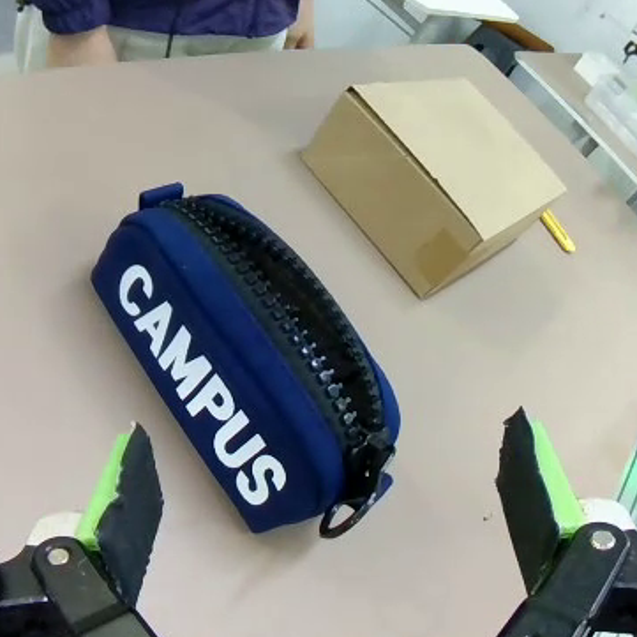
Query: which of the brown cardboard box and the navy zippered pouch does the camera see from farther away
Result: brown cardboard box
Query: How long is the navy zippered pouch from one end to the other? (Unit: millimetres)
Result: 225
